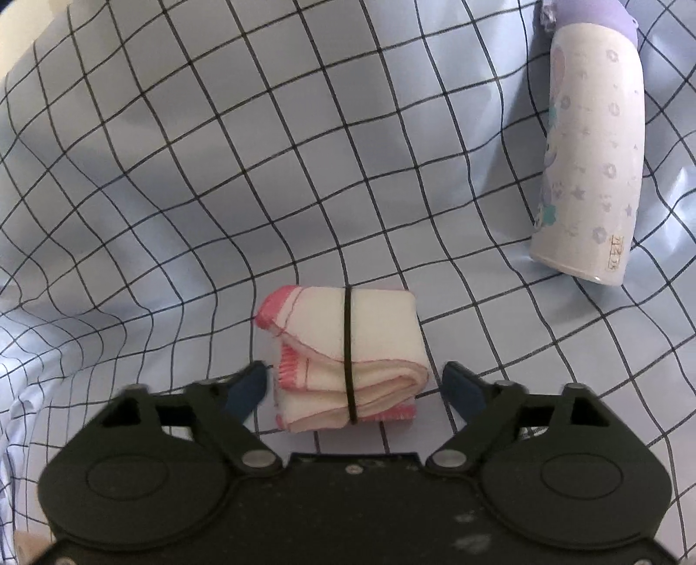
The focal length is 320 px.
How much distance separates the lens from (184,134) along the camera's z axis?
0.165 meters

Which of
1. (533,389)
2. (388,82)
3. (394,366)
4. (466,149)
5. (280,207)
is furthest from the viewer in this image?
(280,207)

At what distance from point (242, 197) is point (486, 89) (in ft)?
0.566

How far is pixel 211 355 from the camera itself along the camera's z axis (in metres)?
0.197

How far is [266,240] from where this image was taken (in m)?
0.226

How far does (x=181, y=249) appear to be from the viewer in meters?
0.218

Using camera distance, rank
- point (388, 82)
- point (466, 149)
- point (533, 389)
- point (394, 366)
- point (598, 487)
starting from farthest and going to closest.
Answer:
point (466, 149), point (388, 82), point (533, 389), point (394, 366), point (598, 487)

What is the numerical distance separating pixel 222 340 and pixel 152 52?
18.9 cm

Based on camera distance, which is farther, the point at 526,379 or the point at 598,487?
the point at 526,379

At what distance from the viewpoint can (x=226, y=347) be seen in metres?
0.197

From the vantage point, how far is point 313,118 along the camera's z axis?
175 millimetres

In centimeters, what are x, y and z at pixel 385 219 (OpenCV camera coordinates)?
(2.0, -4.6, 22.0)

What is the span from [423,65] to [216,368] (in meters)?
0.220

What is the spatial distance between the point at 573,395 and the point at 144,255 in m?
0.268

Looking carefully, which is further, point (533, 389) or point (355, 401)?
point (533, 389)

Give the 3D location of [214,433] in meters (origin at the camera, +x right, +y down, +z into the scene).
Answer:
(-0.031, 0.032, 0.062)

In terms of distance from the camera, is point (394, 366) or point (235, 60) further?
point (235, 60)

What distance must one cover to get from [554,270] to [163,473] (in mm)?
202

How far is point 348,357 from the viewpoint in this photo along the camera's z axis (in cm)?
11.0

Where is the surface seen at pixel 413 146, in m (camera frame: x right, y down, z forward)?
(0.035, -0.088, 0.190)

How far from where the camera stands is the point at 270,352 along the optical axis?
0.614 ft

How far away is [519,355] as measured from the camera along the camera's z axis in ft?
0.488

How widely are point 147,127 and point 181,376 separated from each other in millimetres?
163
